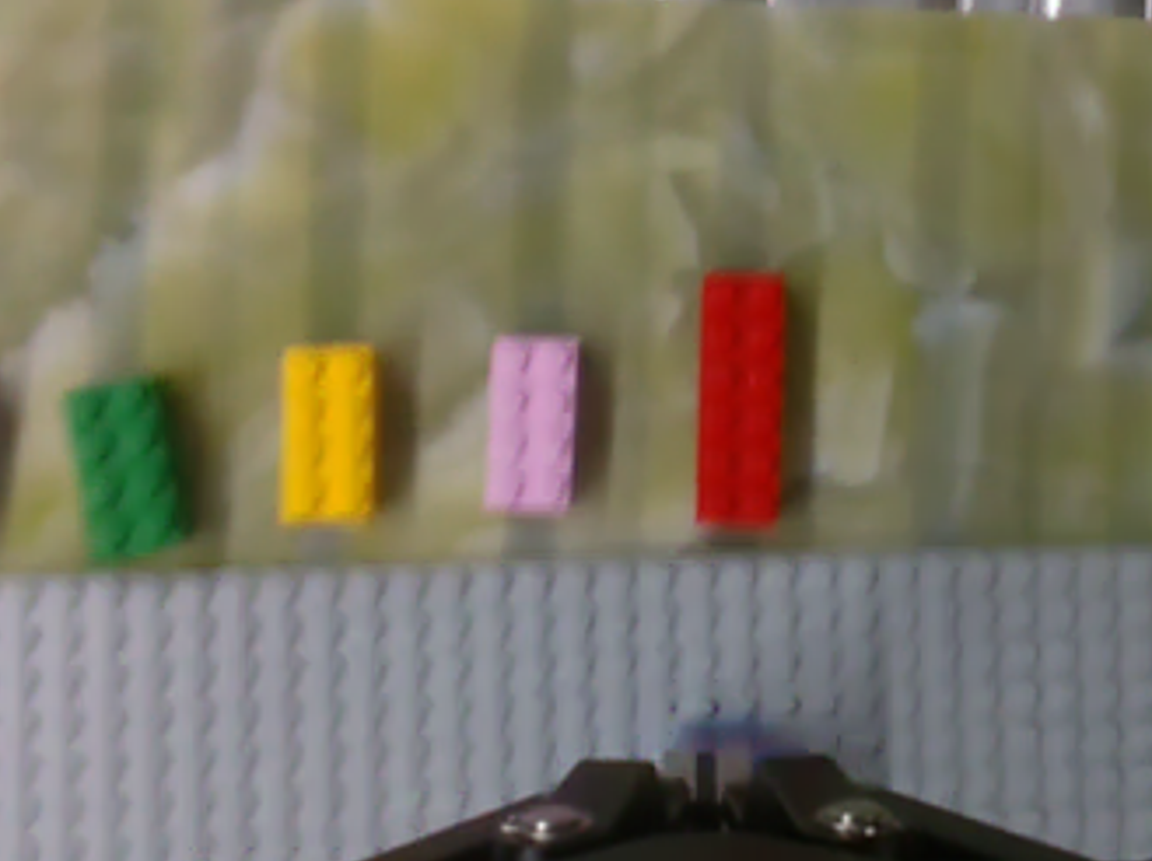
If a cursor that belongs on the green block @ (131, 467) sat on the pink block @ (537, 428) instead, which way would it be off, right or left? right
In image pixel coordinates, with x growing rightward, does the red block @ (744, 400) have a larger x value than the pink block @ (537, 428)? yes
